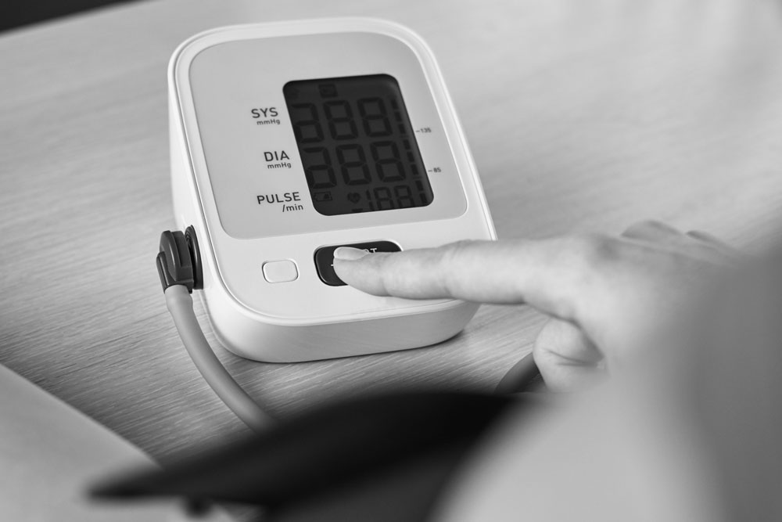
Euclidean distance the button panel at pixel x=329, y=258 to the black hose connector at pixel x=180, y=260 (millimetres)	49
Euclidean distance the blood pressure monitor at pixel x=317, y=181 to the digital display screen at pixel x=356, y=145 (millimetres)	21
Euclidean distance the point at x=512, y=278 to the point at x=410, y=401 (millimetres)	89
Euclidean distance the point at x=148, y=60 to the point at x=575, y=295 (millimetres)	257
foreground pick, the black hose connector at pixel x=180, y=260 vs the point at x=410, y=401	point at x=410, y=401
